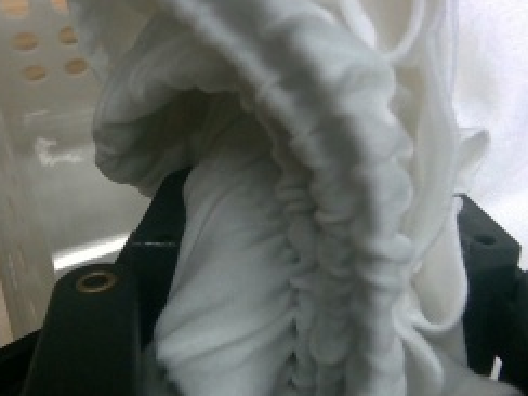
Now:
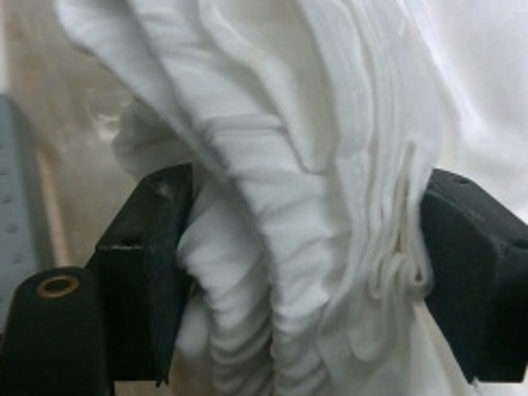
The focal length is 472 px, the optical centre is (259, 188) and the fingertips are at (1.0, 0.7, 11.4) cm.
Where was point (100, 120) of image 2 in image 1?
[41, 144]
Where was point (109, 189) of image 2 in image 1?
[50, 215]
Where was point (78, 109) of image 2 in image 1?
[16, 134]
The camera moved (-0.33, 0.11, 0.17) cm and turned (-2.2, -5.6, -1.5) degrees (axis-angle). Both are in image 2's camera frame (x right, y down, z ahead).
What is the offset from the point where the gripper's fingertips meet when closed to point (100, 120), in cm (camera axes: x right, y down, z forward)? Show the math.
Match in image 1: (41, 144)
Lens distortion: small
Corrected for the turn = (41, 144) rotated by (2.2, 5.6, 1.5) degrees = (95, 123)
Disparity in x = 95 - 100 = -5 px, too small to triangulate
Depth ~ 18.2 cm
Right of the camera = (x - centre x) * depth / focal length = (100 - 259) * 18.2 / 472 = -6.1 cm
Down from the camera = (y - centre y) * depth / focal length = (120 - 188) * 18.2 / 472 = -2.6 cm
From the fingertips = (right, down, depth) - fingertips = (-6.1, -2.6, 18.2) - (1.0, 0.7, 11.4) = (-7.1, -3.3, 6.8) cm
Between the fingers? no
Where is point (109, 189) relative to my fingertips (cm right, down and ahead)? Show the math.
Match in image 1: (50, 215)
Lens distortion: small
Corrected for the turn = (50, 215) rotated by (2.2, 5.6, 1.5) degrees = (103, 191)
Disparity in x = 103 - 109 = -6 px, too small to triangulate
Depth ~ 16.9 cm
Right of the camera = (x - centre x) * depth / focal length = (109 - 259) * 16.9 / 472 = -5.4 cm
Down from the camera = (y - centre y) * depth / focal length = (189 - 188) * 16.9 / 472 = 0.0 cm
From the fingertips = (right, down, depth) - fingertips = (-5.4, 0.0, 16.9) - (1.0, 0.7, 11.4) = (-6.4, -0.7, 5.5) cm
Between the fingers? no
